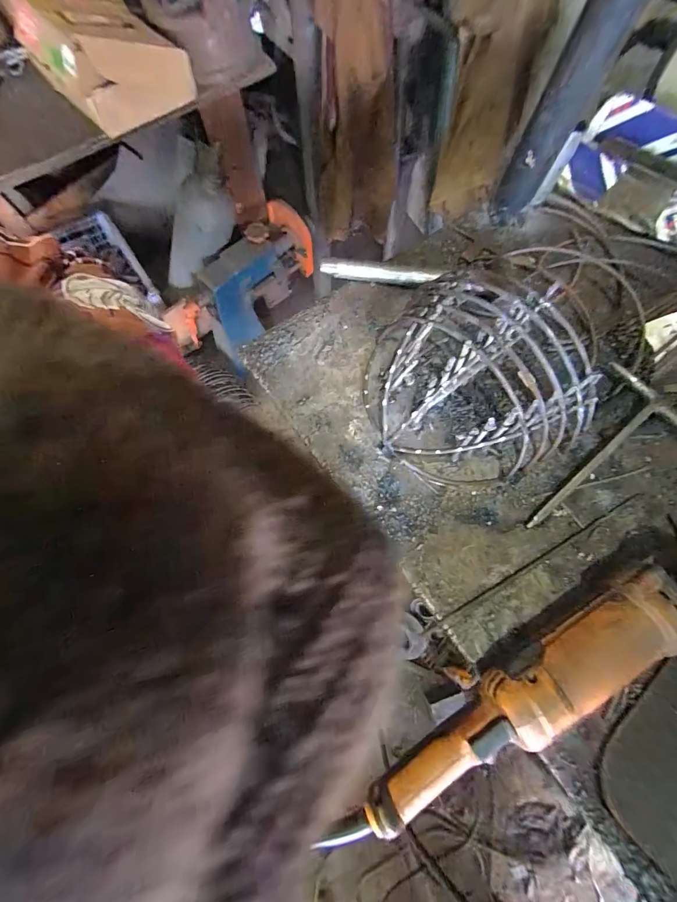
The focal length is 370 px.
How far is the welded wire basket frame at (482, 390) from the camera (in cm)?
39.1
